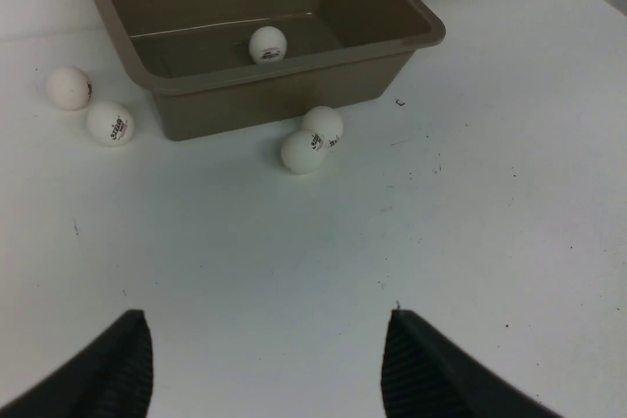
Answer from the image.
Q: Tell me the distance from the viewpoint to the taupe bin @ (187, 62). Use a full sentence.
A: Relative to the camera, the taupe bin @ (187, 62) sits at a depth of 55.6 centimeters.
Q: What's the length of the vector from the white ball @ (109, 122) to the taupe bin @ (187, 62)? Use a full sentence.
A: A straight line from the white ball @ (109, 122) to the taupe bin @ (187, 62) would be 14.3 centimeters long.
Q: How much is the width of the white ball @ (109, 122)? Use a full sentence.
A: The real-world width of the white ball @ (109, 122) is close to 4.0 centimeters.
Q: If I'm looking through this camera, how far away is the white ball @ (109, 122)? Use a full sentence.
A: Seen from the camera, the white ball @ (109, 122) lies at a depth of 45.2 centimeters.
